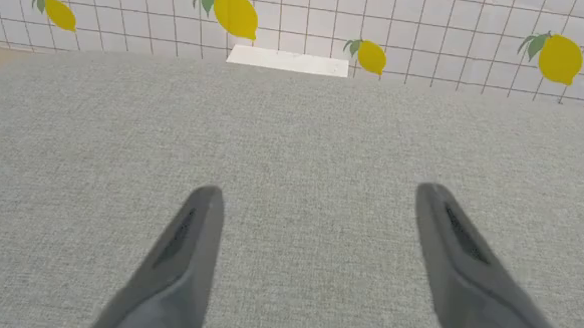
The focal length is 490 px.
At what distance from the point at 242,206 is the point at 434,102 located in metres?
0.203

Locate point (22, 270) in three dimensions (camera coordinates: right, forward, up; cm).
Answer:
(-12.5, 22.6, -4.9)

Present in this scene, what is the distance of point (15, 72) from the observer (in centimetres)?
40.1

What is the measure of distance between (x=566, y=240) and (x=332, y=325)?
14.3 cm

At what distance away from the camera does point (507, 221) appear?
26.8 cm

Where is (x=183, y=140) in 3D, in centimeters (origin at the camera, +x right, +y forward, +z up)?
(-7.0, 31.2, 1.5)

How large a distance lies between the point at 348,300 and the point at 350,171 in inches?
3.79

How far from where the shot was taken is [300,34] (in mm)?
903

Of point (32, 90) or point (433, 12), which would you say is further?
point (433, 12)

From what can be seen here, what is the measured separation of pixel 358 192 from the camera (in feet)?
0.921

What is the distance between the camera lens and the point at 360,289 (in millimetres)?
226

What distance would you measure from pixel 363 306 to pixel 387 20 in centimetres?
73.8

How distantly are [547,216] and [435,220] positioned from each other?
217mm

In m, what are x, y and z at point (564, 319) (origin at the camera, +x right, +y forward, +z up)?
(0.124, 0.218, -0.071)

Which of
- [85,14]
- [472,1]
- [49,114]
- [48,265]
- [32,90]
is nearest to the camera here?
[48,265]

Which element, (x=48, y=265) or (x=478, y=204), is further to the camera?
(x=478, y=204)

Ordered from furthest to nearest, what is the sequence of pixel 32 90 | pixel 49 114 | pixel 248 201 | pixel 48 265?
pixel 32 90, pixel 49 114, pixel 248 201, pixel 48 265

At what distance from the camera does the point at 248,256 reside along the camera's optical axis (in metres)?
0.238

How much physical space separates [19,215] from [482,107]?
0.332 m

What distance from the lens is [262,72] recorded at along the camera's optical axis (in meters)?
0.417

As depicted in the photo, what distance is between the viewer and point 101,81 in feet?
1.238

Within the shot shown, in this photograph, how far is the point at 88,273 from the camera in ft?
0.743

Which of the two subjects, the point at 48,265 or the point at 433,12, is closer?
the point at 48,265
